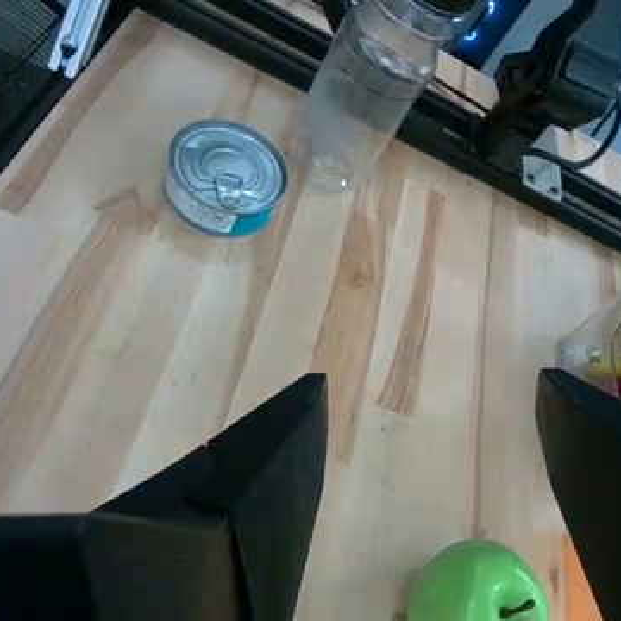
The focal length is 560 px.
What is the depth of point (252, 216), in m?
0.403
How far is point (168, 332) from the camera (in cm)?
36.1
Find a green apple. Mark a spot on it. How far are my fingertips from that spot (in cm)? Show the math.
Where the fingertips would meet: pixel (447, 401), depth ≈ 10.9 cm
Green apple: pixel (476, 585), depth ≈ 30.6 cm
Ahead = object depth - fingertip depth = 30.6 - 10.9 = 19.7 cm
Right of the fingertips ≈ 3.6 cm
Down from the fingertips ≈ 13.5 cm
Distance = sqrt(ahead^2 + right^2 + down^2) = sqrt(19.7^2 + 3.6^2 + 13.5^2) = 24.2 cm
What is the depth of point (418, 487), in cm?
39.1
